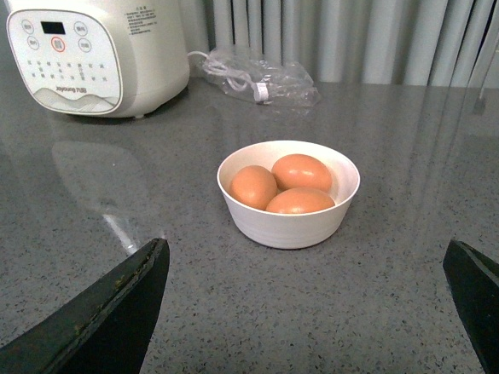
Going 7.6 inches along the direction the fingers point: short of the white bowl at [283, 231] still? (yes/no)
No
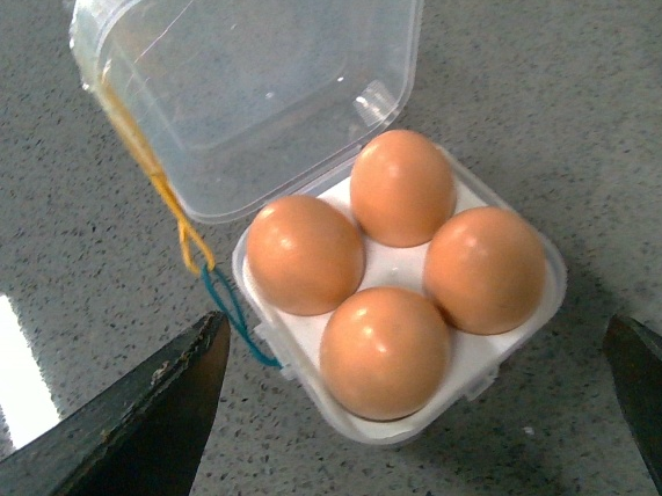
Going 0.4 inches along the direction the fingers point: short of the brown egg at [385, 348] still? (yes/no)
Yes
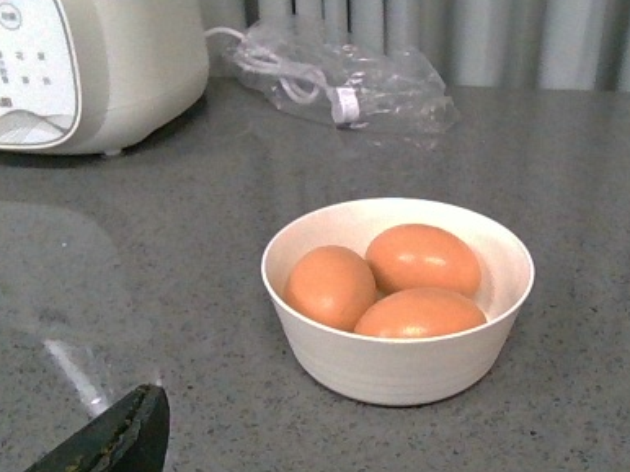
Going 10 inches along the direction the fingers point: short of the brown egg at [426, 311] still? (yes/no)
No
